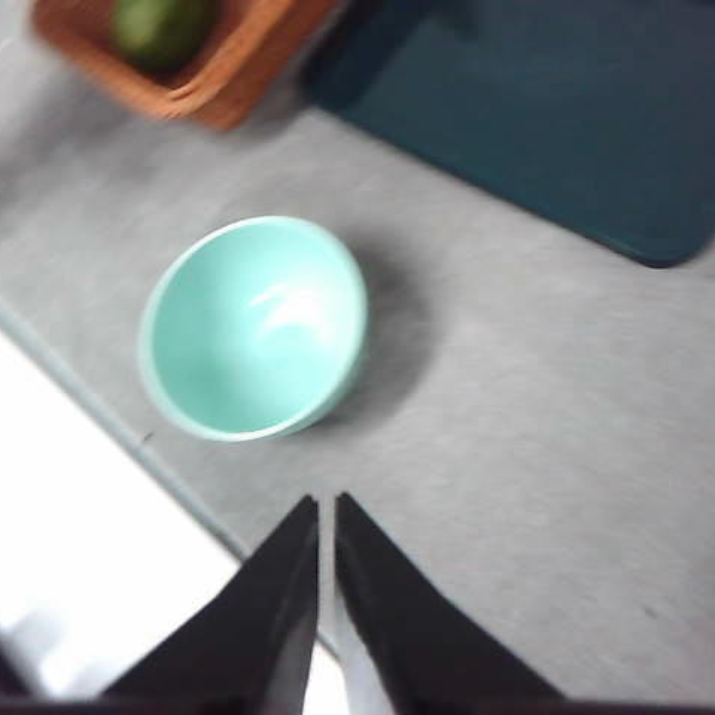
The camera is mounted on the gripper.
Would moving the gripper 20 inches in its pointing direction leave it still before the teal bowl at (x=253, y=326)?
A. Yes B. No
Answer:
B.
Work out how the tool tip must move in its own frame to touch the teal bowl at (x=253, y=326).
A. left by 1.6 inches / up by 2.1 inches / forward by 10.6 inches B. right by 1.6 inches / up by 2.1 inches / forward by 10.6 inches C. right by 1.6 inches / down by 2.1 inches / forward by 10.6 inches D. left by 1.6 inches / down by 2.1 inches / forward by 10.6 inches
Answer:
D.
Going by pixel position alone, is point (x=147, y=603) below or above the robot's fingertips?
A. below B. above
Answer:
A.
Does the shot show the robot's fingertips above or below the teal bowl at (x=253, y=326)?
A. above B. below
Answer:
B.
